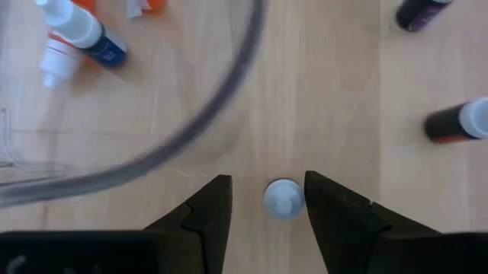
Measured against the claw, the small white-capped bottle near (x=77, y=26) lies left.
Along the tool axis, the small white-capped bottle near (x=77, y=26) sits beyond the tool tip by 32 millimetres.
